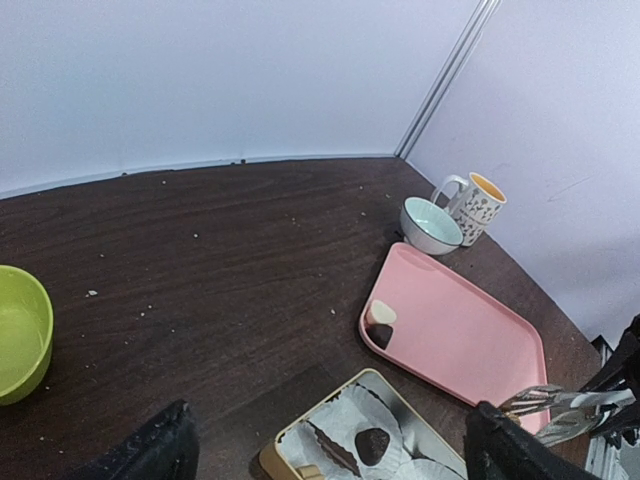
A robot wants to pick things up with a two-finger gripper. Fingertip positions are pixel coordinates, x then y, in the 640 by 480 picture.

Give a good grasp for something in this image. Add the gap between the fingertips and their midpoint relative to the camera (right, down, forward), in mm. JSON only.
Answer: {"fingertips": [[381, 379], [413, 357]], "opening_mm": 58, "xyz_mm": [74, 126, 341]}

